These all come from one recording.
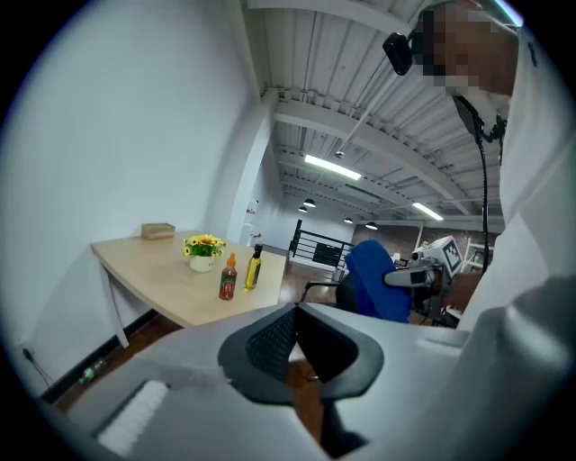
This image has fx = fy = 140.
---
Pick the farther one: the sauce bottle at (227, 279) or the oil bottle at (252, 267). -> The oil bottle
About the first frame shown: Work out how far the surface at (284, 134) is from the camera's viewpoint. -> 267 cm
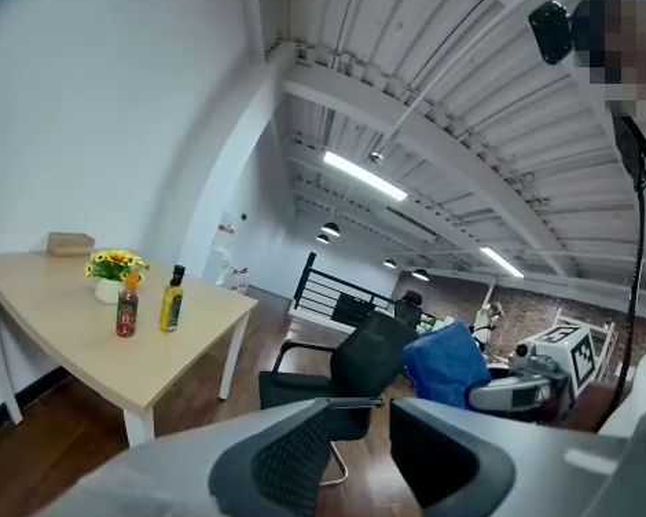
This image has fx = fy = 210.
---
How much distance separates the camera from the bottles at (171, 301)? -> 54 cm
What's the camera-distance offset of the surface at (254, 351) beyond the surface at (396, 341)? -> 113 cm
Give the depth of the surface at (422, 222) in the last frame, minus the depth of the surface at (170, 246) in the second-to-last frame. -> 316 cm
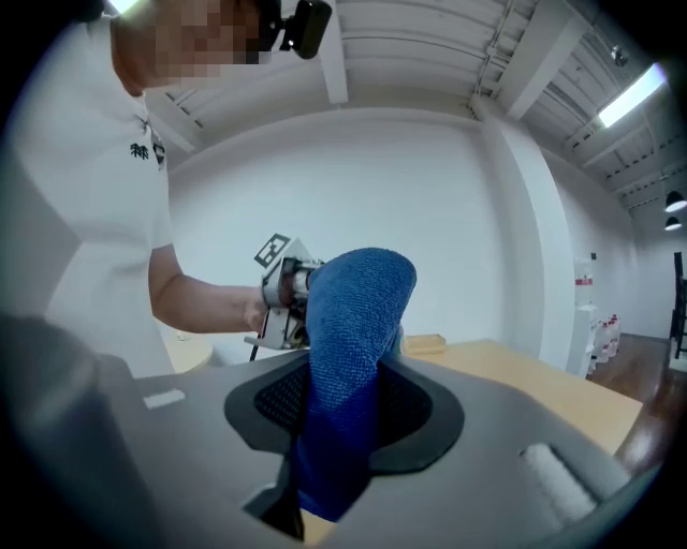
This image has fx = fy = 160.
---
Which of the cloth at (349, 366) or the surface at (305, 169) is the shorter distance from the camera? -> The cloth at (349, 366)
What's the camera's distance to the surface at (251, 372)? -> 7 cm
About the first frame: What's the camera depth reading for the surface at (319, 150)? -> 301 cm
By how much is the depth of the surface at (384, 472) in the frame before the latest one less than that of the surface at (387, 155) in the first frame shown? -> 91 cm
